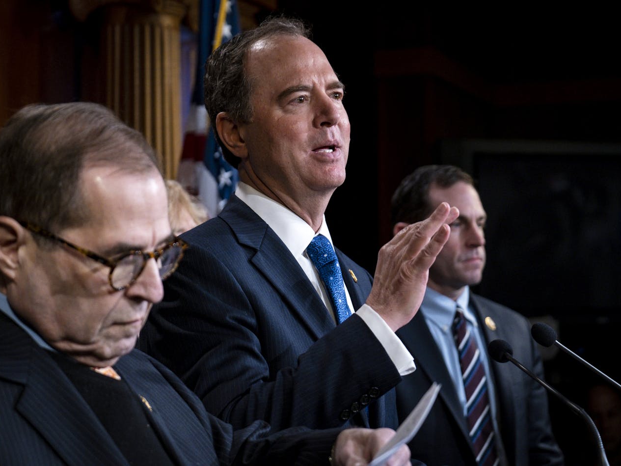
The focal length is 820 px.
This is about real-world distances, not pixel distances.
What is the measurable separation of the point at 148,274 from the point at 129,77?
12.4 ft

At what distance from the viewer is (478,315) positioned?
3.42 m

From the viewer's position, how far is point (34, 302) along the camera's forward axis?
3.80 ft

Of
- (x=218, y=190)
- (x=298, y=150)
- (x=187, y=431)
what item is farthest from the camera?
(x=218, y=190)

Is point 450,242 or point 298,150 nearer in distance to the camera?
point 298,150

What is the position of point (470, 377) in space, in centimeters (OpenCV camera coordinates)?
(61, 55, 313)

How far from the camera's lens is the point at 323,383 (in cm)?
160

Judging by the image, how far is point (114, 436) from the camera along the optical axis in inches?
47.4

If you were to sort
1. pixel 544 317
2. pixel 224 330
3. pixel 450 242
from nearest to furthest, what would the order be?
pixel 224 330
pixel 450 242
pixel 544 317

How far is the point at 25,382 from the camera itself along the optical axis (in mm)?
1133

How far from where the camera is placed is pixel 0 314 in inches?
46.5

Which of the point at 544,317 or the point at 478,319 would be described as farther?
the point at 544,317

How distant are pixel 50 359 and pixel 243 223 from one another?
828mm

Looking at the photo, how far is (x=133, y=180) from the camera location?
1.20 m

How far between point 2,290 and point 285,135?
944mm

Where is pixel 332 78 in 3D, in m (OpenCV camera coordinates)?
(0.05, -0.38, 2.04)

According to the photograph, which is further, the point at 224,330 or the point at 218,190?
the point at 218,190

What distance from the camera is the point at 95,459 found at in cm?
114

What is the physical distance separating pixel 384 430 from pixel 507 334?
2.24 metres

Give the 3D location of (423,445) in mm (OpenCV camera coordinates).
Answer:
(392, 732, 2832)

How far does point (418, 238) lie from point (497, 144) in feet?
12.4

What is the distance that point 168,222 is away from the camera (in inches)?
50.5

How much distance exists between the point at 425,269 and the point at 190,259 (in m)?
0.52
